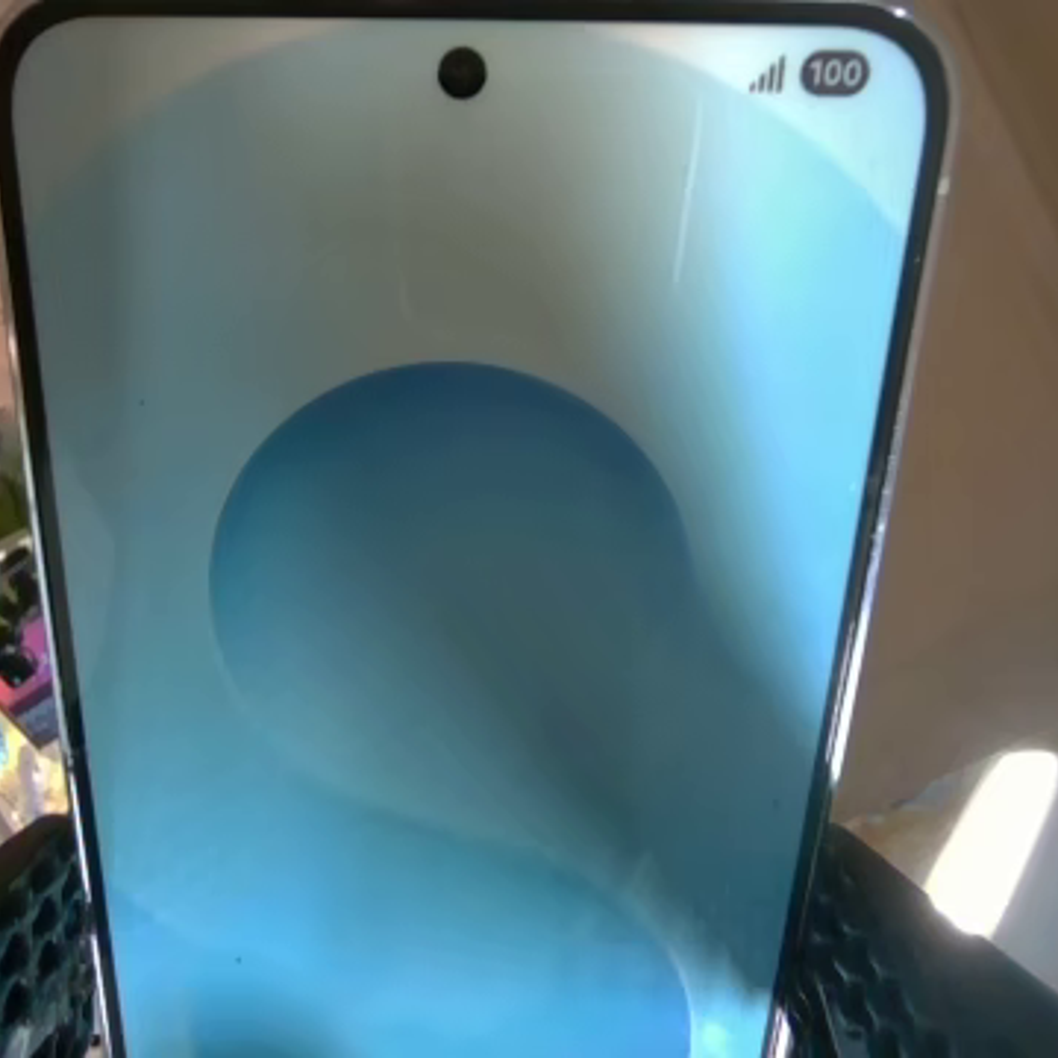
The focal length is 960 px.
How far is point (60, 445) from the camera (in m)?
0.082
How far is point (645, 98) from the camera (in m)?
0.072
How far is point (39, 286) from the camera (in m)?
0.077
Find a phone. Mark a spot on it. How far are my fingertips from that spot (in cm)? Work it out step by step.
Where the fingertips would meet: pixel (436, 869), depth ≈ 9.5 cm
Phone: pixel (465, 260), depth ≈ 7.6 cm
Ahead = object depth − fingertip depth = 7.6 − 9.5 = -1.9 cm
Right of the fingertips ≈ 0.3 cm
Down from the fingertips ≈ -5.5 cm
Distance = √(ahead² + right² + down²) = √((-1.9)² + 0.3² + (-5.5)²) = 5.8 cm
